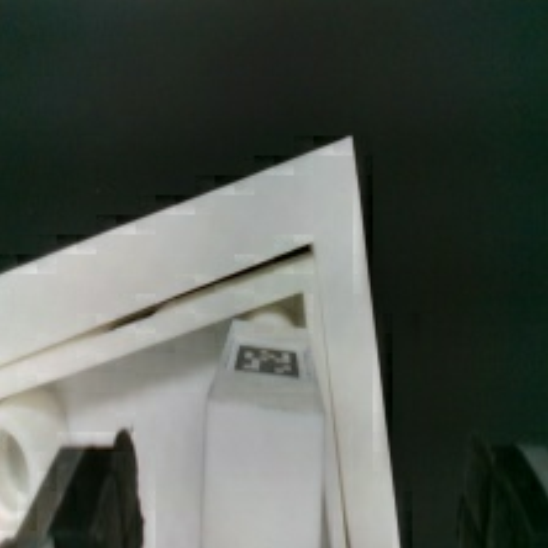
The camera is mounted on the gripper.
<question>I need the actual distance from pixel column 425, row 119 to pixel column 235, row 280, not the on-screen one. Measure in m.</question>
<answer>~0.099m</answer>
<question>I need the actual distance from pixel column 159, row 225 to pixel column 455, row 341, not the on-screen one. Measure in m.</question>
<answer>~0.140m</answer>
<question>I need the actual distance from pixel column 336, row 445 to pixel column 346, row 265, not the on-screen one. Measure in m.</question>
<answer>~0.043m</answer>
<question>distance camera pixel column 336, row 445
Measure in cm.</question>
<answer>~16.3cm</answer>
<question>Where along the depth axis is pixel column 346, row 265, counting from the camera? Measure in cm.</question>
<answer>~15.8cm</answer>
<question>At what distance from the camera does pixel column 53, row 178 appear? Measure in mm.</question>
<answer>~184mm</answer>
